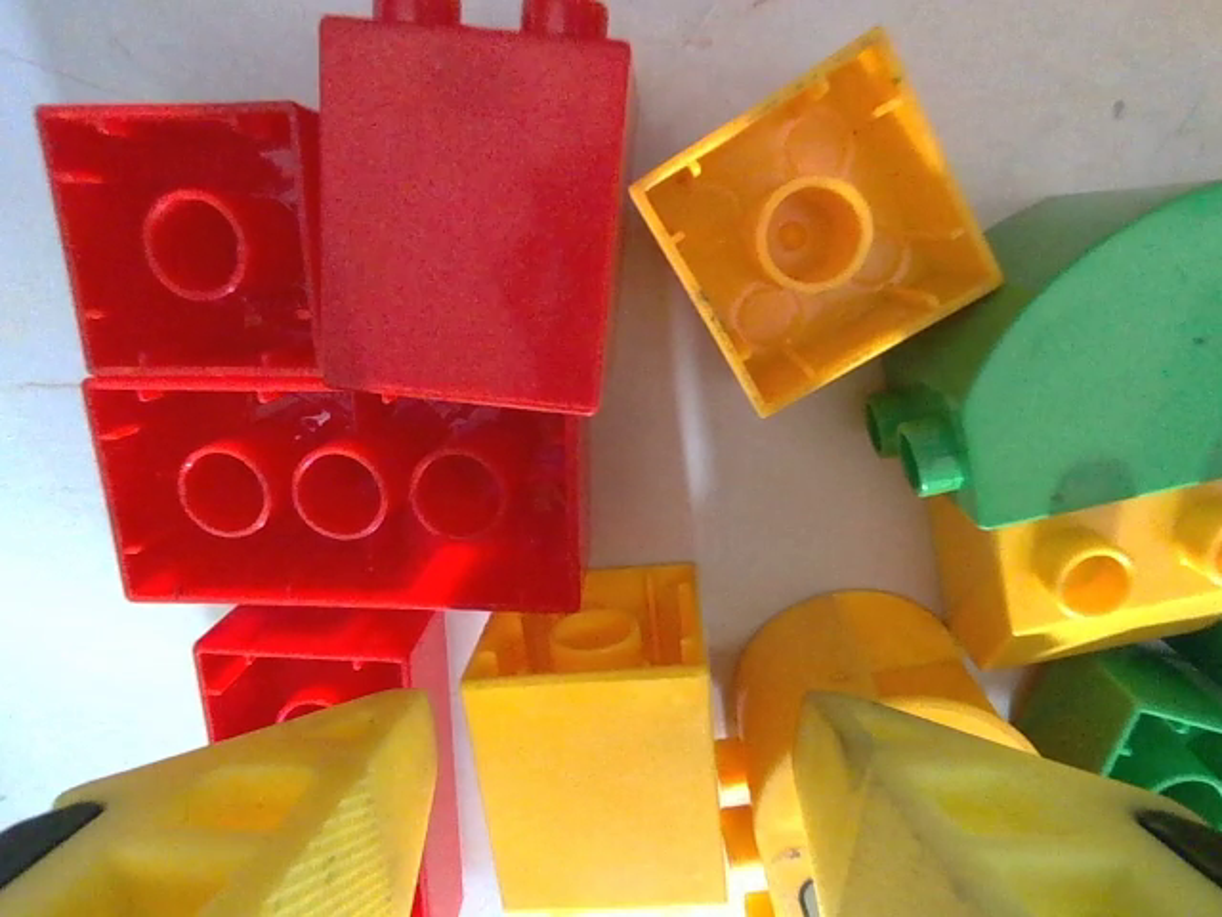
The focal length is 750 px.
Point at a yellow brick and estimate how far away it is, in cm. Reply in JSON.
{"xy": [587, 705], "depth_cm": 9.5}
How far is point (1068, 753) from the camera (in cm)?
11.0
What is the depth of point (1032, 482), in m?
0.08
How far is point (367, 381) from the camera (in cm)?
8.5
